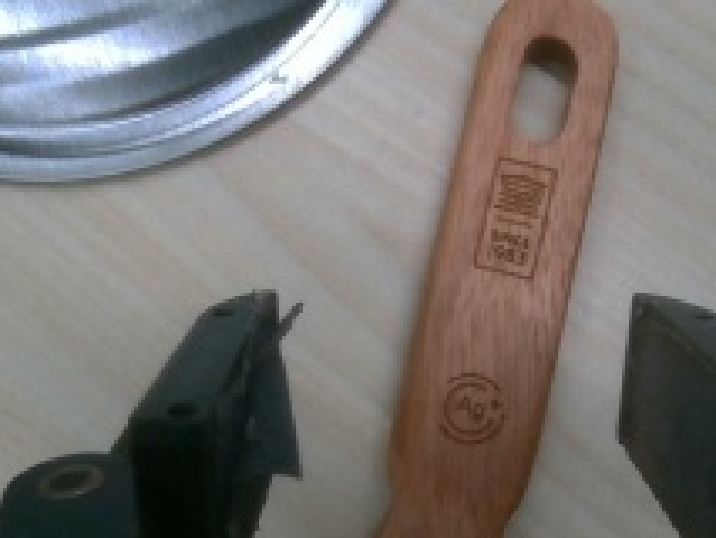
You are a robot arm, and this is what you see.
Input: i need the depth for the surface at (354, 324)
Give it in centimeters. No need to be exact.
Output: 14 cm
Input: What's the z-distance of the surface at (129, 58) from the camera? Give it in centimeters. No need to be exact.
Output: 14 cm
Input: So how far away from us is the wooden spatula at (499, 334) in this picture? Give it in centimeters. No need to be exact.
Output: 13 cm
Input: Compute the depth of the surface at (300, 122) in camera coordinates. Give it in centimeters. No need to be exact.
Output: 14 cm
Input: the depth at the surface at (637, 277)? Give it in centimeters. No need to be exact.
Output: 14 cm
